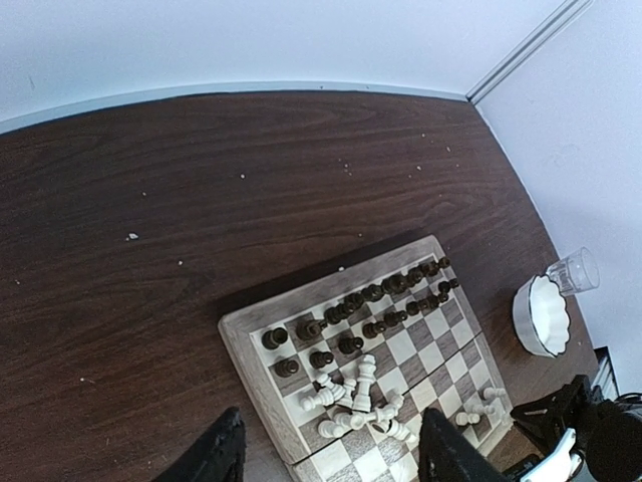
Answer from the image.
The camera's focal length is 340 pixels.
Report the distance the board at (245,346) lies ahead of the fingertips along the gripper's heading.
It's 153 mm.

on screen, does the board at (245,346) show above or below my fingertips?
The board at (245,346) appears above the fingertips in the image.

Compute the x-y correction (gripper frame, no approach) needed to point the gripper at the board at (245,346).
Shift 75 mm to the left and 102 mm down.

